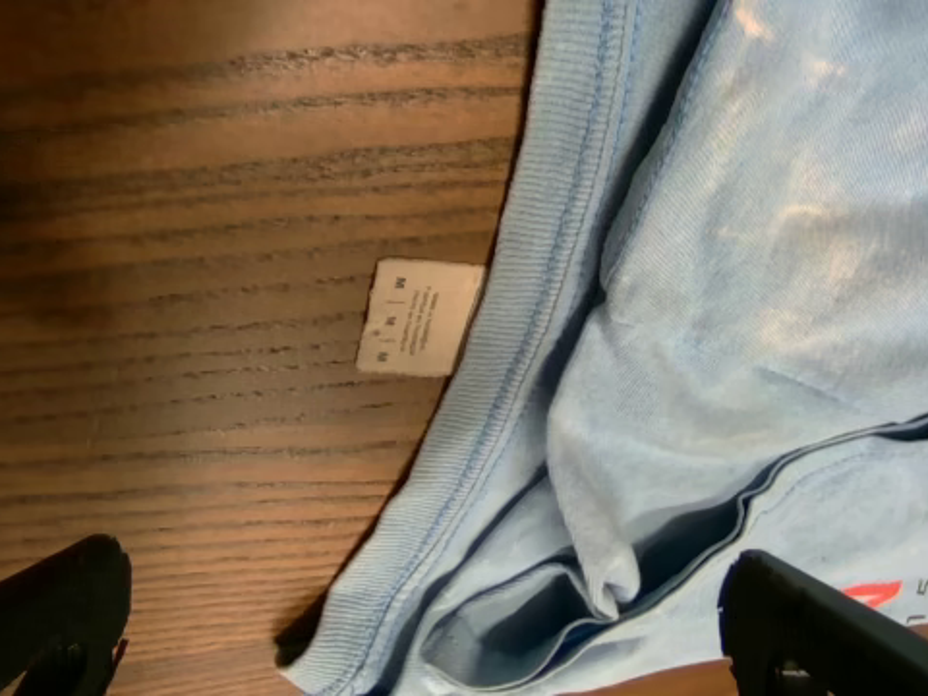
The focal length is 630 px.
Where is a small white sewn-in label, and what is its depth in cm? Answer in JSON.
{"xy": [424, 290], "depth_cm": 13.1}
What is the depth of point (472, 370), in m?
0.143
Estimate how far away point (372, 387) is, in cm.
14.0
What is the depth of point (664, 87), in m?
0.117
